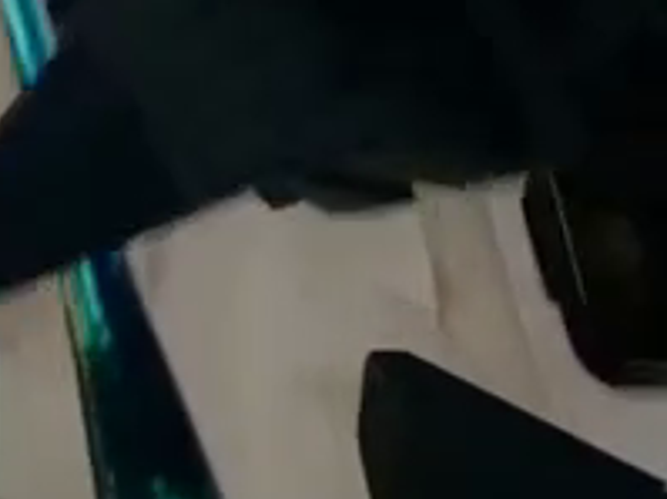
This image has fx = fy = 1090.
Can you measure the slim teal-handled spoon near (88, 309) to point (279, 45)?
About 4 cm.

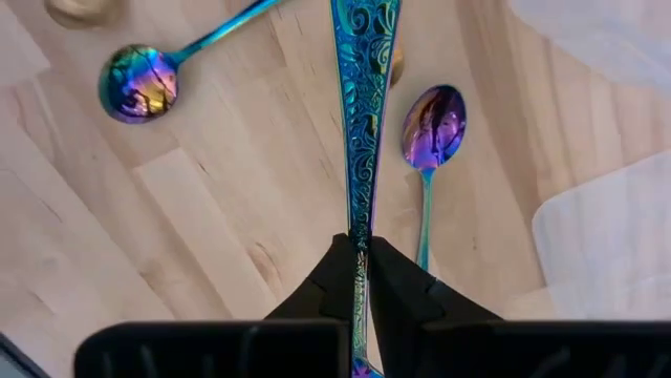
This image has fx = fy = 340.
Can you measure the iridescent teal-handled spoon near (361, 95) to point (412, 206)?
About 19 cm.

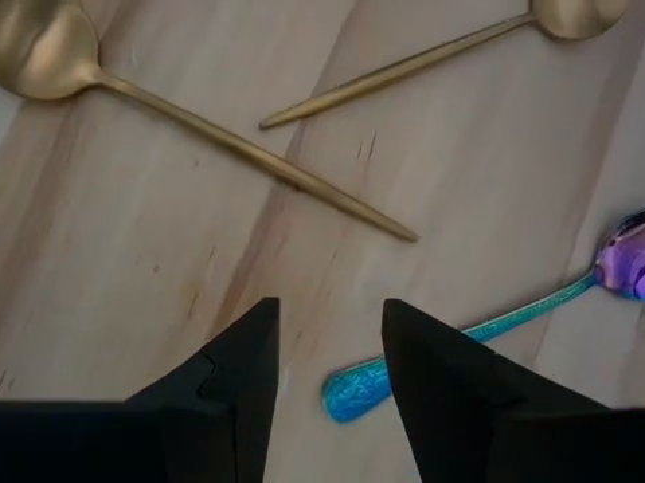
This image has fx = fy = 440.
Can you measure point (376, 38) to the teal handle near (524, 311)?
About 14 cm.

